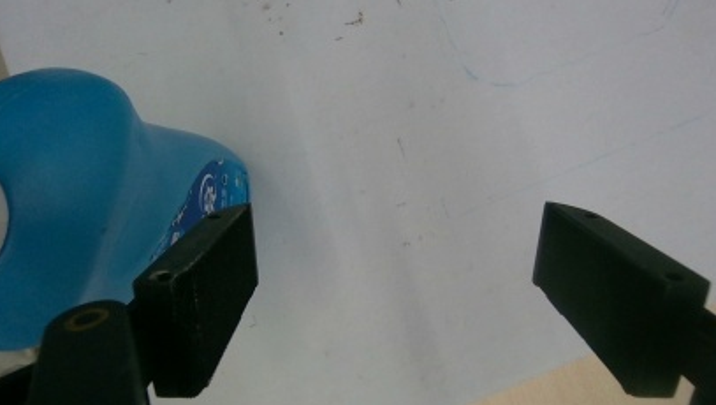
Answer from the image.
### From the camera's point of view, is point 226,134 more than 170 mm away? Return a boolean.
true

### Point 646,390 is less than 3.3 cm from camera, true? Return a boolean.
false

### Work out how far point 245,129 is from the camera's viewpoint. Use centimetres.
about 26.7 cm

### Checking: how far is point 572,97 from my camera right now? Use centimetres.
about 27.5 cm

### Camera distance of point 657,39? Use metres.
about 0.279 m

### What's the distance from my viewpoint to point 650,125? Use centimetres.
about 27.5 cm

